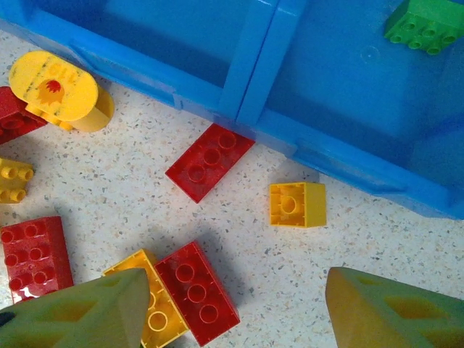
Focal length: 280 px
1. Which way should you move, and how far in each direction, so you point directly at the green brick at (424, 25)?
A) right by 0.144 meters and up by 0.081 meters
B) left by 0.144 meters and up by 0.081 meters
C) left by 0.144 meters and down by 0.081 meters
D) right by 0.144 meters and down by 0.081 meters
A)
2. Does the small yellow cube at (296, 205) appear on the left or right relative to the tool tip?
A) left
B) right
B)
3. distance left right from fingers to the flat red brick at (210, 160), in m?
left by 0.018 meters
